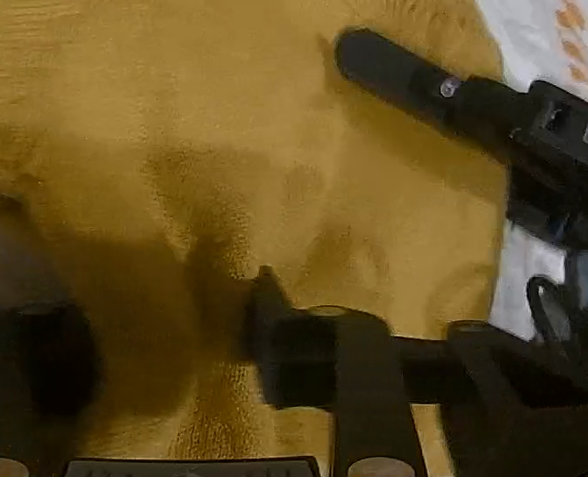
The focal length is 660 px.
The photo places the spot at pixel (118, 71) at a depth of 0.13 m.
The segment joining the spot at pixel (417, 476) and the spot at pixel (118, 71) has a length of 0.10 m.
Along the camera's viewing axis, the spot at pixel (56, 134) is 0.12 m out.
The z-distance from the camera to the spot at pixel (352, 406) is 0.08 m.
